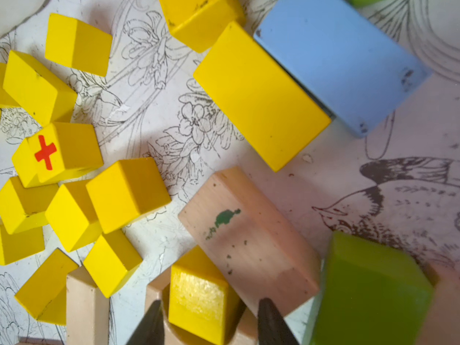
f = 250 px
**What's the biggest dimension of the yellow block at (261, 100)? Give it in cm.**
5.9cm.

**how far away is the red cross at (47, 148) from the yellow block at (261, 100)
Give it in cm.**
13.1cm.

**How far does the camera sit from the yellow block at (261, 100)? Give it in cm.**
10.8cm.

